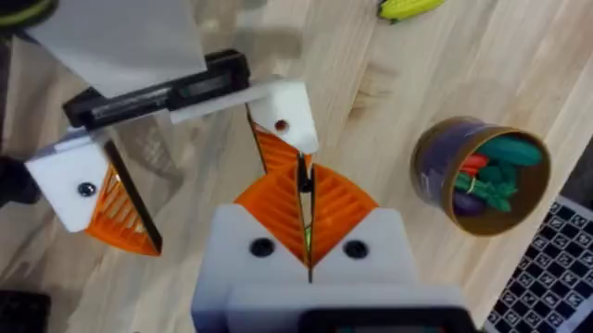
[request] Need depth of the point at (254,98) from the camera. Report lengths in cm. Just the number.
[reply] 20.5
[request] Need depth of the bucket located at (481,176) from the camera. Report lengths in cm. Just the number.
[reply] 43.4
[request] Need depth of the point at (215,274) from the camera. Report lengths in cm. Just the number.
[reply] 13.0
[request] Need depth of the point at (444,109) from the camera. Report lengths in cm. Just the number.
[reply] 46.3
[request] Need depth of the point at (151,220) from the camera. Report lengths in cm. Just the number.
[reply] 24.6
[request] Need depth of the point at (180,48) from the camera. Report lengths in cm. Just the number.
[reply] 15.7
